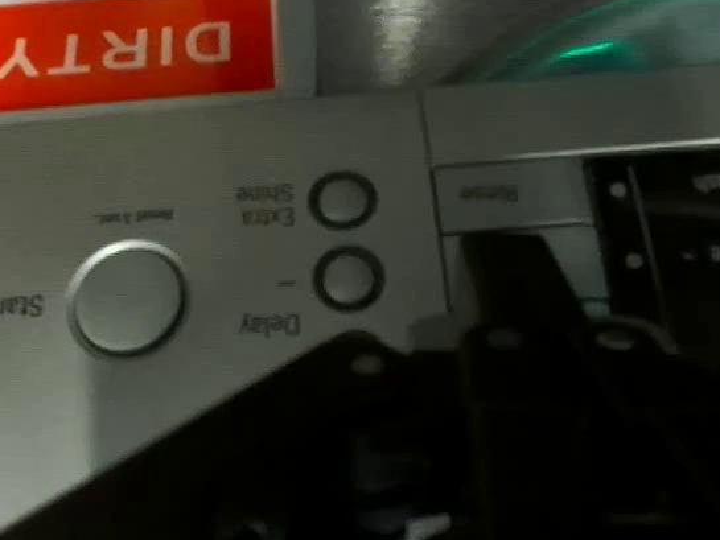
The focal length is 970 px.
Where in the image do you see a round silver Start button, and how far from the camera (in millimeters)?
(128, 299), 180 millimeters

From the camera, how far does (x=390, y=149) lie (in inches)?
7.58

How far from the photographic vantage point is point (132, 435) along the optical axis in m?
0.170

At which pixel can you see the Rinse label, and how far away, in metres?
[514,194], 0.187 metres

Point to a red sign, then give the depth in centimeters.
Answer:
[112,44], 22.1 centimeters

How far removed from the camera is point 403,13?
0.764ft

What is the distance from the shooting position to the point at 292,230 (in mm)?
185

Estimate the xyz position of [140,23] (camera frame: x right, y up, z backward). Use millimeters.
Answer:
(-52, 58, -224)

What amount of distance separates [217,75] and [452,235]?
70 mm

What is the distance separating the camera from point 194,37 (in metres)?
0.222

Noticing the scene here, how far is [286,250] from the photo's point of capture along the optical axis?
0.184m

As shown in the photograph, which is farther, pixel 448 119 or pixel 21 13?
pixel 21 13

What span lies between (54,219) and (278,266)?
0.152 feet

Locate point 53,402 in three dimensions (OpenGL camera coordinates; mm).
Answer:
(-55, -23, -173)

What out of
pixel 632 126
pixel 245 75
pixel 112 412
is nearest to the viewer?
pixel 112 412

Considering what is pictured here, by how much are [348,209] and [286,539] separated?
0.082 m

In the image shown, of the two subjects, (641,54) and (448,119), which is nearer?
(448,119)

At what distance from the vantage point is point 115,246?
18.5 cm

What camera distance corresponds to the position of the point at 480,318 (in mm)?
144

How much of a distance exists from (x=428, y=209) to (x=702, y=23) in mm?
94
